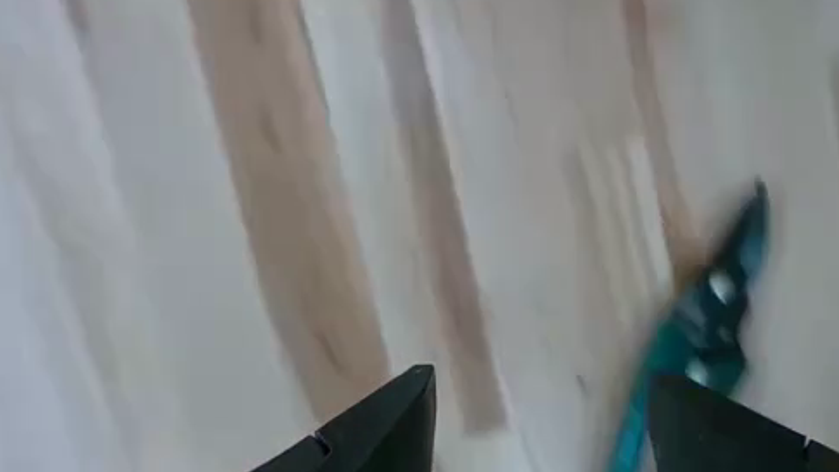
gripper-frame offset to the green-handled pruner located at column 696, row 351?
Right 7.8 centimetres, then down 4.8 centimetres, then forward 12.7 centimetres.
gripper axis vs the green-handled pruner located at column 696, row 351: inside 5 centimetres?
Nope.
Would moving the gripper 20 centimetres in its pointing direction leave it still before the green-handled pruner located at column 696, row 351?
Nope.
